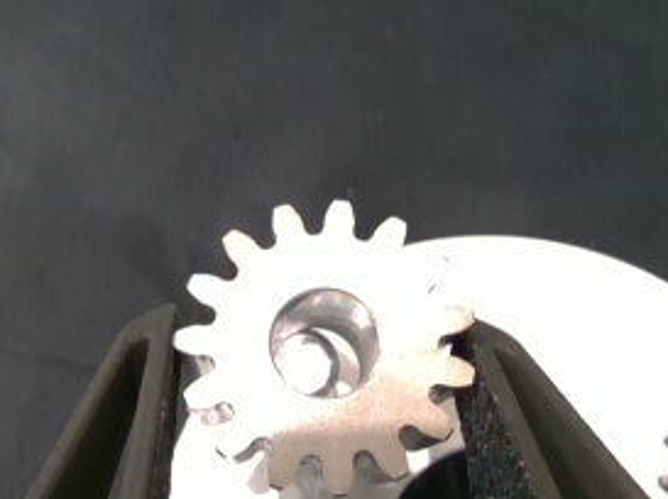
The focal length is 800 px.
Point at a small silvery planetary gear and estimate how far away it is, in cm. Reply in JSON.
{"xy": [373, 328], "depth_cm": 11.0}
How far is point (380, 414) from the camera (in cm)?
10.5
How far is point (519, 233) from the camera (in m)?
0.177
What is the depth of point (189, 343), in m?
0.108
